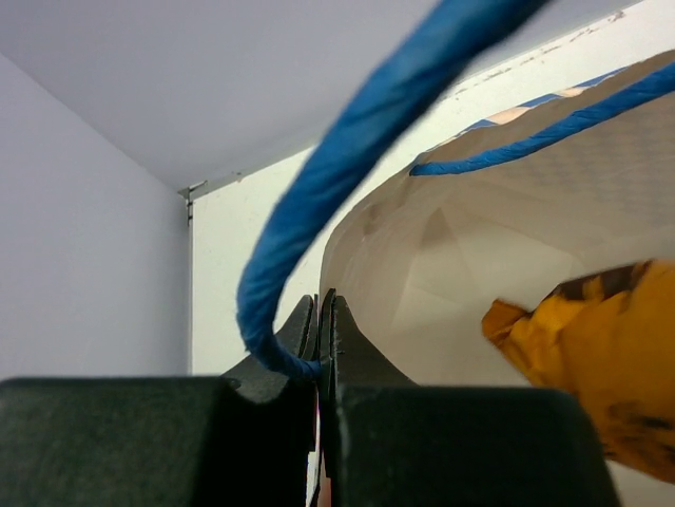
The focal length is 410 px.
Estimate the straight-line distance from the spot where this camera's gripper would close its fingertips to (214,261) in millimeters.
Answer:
488

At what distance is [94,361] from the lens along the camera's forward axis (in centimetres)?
45.3

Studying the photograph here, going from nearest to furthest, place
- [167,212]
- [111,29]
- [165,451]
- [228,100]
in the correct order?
[165,451], [111,29], [228,100], [167,212]

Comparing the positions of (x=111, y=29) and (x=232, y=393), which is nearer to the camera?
(x=232, y=393)

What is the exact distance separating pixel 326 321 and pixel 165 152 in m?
0.607

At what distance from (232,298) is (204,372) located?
0.101 m

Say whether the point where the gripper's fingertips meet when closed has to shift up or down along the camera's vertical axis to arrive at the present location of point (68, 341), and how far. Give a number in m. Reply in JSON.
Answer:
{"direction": "down", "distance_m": 0.066}

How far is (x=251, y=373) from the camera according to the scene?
8.1 cm

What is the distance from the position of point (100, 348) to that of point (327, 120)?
1.425ft

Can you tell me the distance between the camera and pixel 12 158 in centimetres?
44.1

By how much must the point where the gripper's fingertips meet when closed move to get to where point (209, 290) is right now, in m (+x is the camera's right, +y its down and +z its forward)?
(-0.182, 0.024, 0.431)

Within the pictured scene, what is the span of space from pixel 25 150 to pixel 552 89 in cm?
62.5

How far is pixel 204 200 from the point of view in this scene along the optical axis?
2.203 feet

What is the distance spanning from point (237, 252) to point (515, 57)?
1.527 feet

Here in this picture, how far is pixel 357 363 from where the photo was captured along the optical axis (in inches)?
3.46

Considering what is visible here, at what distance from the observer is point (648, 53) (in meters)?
0.471

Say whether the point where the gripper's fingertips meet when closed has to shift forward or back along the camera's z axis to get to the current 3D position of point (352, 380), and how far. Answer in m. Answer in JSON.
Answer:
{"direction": "back", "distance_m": 0.071}

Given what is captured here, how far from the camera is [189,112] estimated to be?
57.8 cm

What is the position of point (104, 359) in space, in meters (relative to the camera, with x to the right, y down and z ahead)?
(-0.275, 0.118, 0.467)

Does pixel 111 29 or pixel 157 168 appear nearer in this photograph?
pixel 111 29

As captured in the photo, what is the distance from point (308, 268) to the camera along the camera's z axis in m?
0.521

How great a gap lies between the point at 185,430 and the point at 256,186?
626mm

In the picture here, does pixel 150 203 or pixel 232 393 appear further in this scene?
pixel 150 203

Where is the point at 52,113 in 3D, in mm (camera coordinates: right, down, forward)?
(-370, -181, 514)

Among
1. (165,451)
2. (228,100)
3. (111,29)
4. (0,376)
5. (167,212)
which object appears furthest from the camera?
(167,212)

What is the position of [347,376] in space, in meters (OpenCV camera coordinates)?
(0.001, 0.023, 0.079)

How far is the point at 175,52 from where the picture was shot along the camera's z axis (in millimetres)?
501
